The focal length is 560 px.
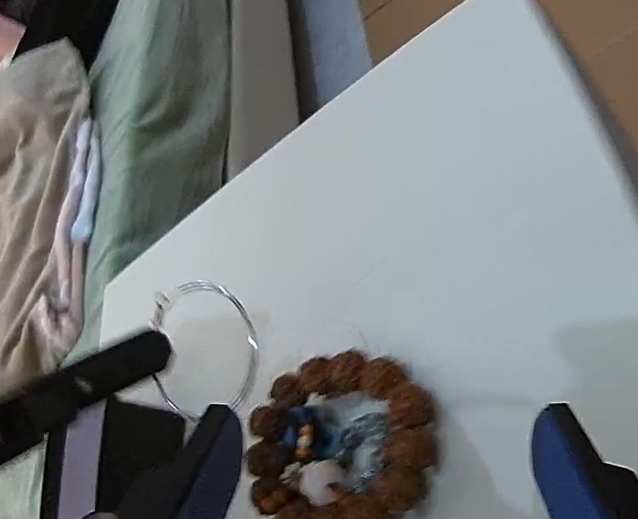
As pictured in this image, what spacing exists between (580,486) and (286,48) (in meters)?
1.14

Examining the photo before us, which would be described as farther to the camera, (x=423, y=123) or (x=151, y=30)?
(x=151, y=30)

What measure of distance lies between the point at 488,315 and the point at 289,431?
10.4 centimetres

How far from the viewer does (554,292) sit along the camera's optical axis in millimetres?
197

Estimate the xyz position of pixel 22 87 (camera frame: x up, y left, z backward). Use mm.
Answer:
(267, 470, -766)

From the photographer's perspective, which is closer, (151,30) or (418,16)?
(151,30)

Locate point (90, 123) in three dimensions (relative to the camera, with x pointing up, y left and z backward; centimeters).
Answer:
(19.5, 33.4, -75.4)

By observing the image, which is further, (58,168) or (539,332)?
(58,168)

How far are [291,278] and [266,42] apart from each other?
2.793 ft

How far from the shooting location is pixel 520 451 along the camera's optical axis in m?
0.19

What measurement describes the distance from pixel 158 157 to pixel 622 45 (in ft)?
2.16

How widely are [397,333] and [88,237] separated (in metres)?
0.48

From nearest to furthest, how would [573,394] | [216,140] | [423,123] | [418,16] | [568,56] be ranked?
[573,394] < [568,56] < [423,123] < [216,140] < [418,16]

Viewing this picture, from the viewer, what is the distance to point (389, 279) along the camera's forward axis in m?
0.27

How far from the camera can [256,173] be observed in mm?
384

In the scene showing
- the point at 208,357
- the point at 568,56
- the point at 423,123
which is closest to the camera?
the point at 568,56

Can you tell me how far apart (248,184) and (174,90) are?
0.46 meters

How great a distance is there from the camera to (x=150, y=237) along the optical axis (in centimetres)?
61.8

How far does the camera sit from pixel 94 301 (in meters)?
0.56

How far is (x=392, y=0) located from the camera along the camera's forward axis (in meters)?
1.11

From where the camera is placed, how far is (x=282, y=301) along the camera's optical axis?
32.0 cm

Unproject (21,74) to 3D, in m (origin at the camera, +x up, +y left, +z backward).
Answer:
(0.294, 0.484, -0.780)

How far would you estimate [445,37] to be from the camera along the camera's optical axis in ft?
0.94
